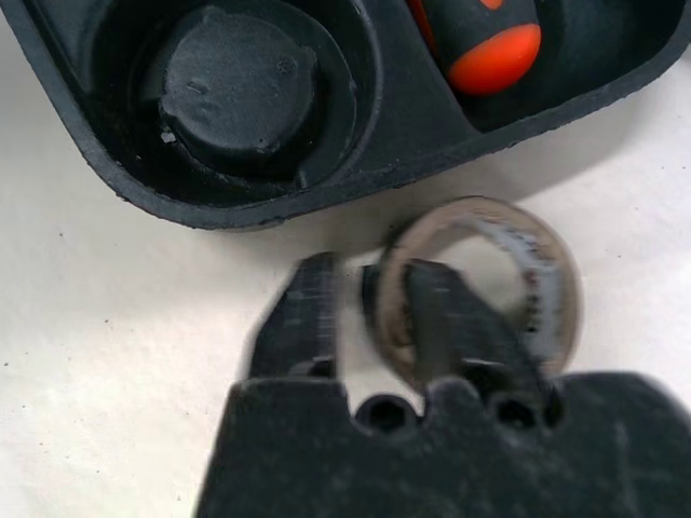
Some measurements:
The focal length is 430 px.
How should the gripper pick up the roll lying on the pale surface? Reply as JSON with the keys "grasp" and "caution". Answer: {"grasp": "Put one finger inside the hole and the other outside, then close on the wall of the ring.", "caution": "Squeeze gently so the ring isn't bent, and keep clear of the black tray next to it."}
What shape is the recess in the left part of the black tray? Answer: Round
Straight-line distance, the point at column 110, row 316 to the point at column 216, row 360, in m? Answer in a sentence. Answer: The distance separating the point at column 110, row 316 and the point at column 216, row 360 is roughly 0.028 m.
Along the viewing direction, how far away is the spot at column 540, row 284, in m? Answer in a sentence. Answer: Looking through the camera, the spot at column 540, row 284 is about 0.113 m away.
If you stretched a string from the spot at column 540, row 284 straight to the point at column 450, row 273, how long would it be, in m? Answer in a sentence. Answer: A straight line from the spot at column 540, row 284 to the point at column 450, row 273 would be 0.028 m long.
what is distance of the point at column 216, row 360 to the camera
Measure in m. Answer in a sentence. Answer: The estimated depth of the point at column 216, row 360 from the camera is 0.104 m.
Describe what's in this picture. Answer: A dark gripper reaches over a roll of tape on a pale, speckled surface, beside a black tray holding a black and orange object.
